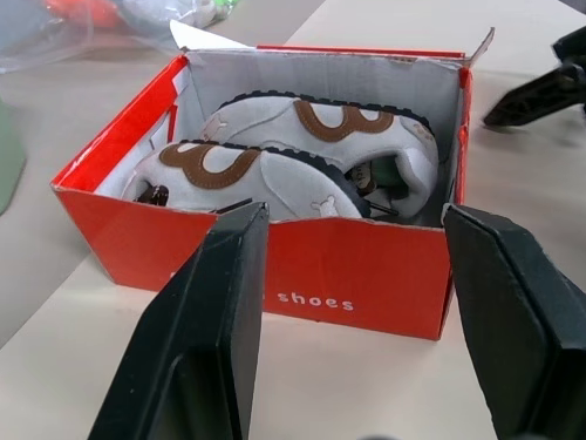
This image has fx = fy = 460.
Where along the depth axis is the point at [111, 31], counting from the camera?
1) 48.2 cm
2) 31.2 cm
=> 1)
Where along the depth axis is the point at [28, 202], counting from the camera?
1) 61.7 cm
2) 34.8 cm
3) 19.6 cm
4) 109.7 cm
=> 2)
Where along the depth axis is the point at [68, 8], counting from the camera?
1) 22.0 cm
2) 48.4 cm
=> 2)
